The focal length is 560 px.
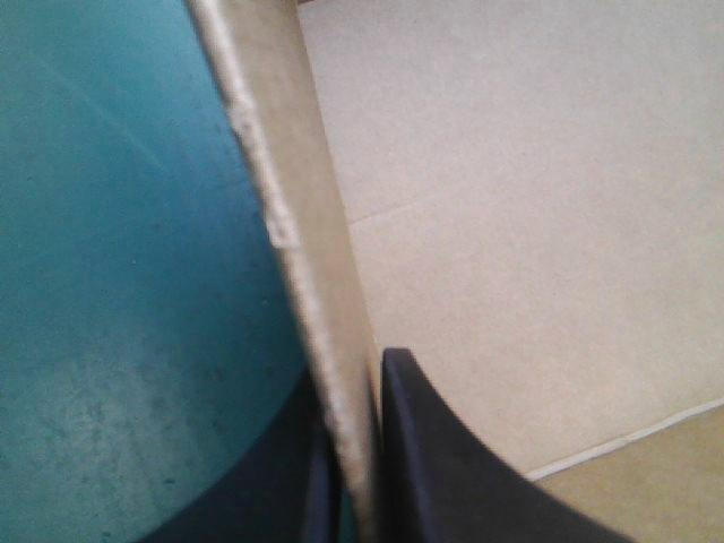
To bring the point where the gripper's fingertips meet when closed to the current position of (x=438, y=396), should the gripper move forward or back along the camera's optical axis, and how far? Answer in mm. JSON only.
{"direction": "back", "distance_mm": 25}

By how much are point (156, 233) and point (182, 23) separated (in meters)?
0.078

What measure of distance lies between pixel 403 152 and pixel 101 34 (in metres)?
0.118

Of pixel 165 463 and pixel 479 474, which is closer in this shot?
pixel 479 474

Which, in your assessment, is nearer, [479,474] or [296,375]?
[479,474]

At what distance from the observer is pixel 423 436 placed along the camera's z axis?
0.082 m

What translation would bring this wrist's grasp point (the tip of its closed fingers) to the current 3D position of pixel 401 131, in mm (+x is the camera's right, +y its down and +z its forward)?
(14, -71, 78)

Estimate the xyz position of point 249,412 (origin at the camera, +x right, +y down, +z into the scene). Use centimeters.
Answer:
(-4.1, 6.4, 21.3)

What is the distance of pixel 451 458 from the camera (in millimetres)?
76

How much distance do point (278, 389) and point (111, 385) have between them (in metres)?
0.062

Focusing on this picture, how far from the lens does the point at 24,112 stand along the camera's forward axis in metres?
0.205

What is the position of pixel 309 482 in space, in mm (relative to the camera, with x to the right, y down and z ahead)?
(-6, 30, 71)

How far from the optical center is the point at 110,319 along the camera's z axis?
8.27 inches

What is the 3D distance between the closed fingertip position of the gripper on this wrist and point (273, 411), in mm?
104

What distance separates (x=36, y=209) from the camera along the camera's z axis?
8.17 inches

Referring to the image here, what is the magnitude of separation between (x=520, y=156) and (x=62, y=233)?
0.170m

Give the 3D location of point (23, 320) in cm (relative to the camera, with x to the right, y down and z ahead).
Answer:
(-12.3, 2.8, 20.8)

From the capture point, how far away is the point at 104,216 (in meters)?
0.208

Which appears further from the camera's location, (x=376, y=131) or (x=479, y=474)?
(x=376, y=131)

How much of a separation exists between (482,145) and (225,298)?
4.33 inches

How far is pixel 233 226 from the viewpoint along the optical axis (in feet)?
0.691

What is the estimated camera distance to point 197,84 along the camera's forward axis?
0.207 meters

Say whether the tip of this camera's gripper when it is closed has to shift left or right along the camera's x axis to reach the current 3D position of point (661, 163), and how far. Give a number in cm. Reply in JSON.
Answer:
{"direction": "right", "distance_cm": 11.0}

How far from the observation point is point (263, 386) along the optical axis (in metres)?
0.212
